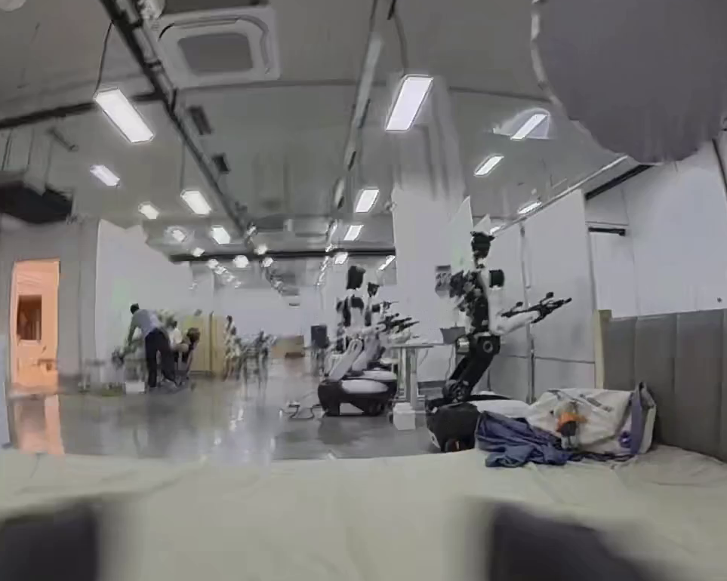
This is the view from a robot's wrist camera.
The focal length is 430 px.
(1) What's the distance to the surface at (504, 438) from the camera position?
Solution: 110.8 cm
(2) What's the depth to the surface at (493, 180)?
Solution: 859.1 cm
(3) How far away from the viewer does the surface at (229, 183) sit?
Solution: 836.4 cm
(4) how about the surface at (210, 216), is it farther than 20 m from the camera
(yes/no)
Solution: no
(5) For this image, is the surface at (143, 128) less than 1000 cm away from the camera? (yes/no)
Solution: yes
